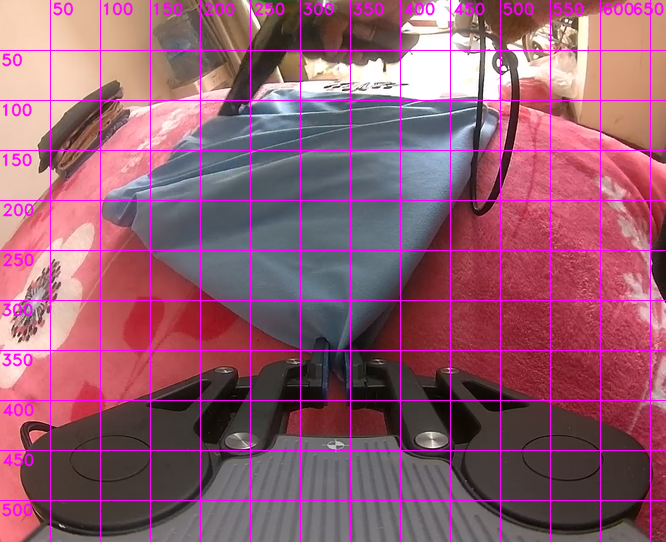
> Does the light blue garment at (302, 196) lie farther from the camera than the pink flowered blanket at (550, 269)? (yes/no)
Yes.
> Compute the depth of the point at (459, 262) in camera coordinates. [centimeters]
17.5 centimeters.
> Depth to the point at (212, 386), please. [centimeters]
8.3 centimeters.
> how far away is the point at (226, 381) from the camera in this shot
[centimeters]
8.6 centimeters.
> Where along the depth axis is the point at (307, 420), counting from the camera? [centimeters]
14.6 centimeters.
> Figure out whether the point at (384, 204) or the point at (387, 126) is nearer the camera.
The point at (384, 204).
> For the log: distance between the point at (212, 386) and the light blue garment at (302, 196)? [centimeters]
14.1 centimeters.
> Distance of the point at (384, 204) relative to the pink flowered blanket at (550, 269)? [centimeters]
10.7 centimeters.
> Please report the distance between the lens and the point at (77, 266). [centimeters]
28.8 centimeters.
